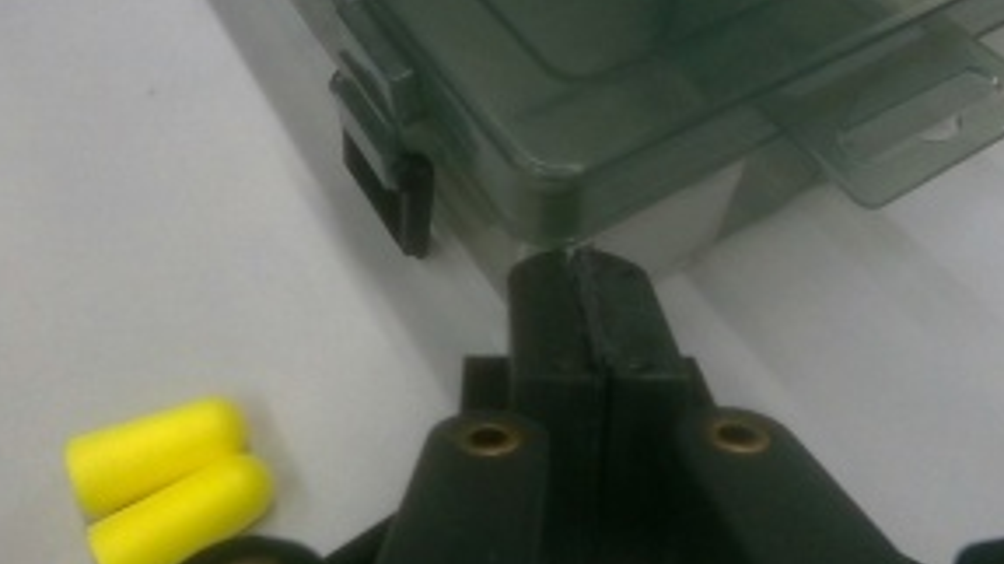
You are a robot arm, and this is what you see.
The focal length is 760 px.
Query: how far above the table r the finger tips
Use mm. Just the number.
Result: 23
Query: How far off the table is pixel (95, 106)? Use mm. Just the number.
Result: 0
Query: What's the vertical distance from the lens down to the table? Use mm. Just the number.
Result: 120
